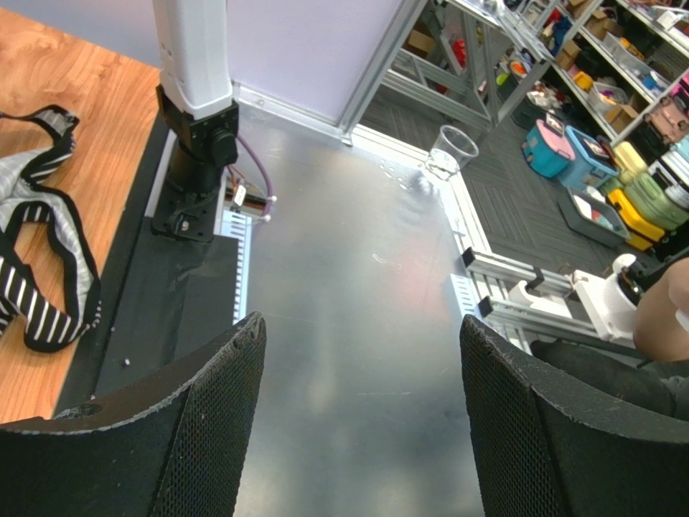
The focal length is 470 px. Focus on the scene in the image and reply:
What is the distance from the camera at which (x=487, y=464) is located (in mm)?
109

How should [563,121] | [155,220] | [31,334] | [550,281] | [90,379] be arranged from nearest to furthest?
[31,334] → [90,379] → [155,220] → [550,281] → [563,121]

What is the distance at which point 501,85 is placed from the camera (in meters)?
4.176

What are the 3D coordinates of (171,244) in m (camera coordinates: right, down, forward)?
(-0.202, -0.016, 0.553)

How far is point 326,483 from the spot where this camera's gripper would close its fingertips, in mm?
363

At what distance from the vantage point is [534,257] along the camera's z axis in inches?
106.60

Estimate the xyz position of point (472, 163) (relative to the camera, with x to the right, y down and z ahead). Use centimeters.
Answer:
(88.2, -65.4, 317.2)

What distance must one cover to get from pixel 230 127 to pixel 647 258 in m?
3.926

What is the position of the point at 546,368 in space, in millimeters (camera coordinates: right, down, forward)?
(43, 24, 98)

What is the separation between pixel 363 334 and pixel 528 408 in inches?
20.51

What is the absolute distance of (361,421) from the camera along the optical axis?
51.5 centimetres

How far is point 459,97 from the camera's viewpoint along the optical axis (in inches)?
130.15

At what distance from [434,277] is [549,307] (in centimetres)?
25.2

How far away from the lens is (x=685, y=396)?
0.866m

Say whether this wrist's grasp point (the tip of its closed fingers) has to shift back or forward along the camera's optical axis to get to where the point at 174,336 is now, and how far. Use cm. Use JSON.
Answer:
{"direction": "forward", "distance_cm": 33.1}

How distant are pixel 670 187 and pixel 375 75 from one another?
11.276 feet

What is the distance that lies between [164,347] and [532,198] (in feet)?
10.577

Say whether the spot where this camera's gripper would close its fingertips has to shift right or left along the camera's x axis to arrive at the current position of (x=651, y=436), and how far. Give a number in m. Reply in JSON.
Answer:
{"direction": "right", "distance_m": 0.030}

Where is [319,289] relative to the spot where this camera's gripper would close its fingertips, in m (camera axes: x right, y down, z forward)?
(-0.038, 0.021, 0.467)

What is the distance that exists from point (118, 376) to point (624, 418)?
447mm

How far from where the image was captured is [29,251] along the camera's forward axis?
18.61 inches

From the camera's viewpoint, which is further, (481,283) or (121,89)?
(481,283)

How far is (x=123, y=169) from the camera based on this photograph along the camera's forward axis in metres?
0.600

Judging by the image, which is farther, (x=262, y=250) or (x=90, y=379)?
(x=262, y=250)

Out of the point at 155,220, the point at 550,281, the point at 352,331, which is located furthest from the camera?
the point at 550,281

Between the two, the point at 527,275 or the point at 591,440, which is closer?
the point at 591,440

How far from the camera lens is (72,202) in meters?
0.501
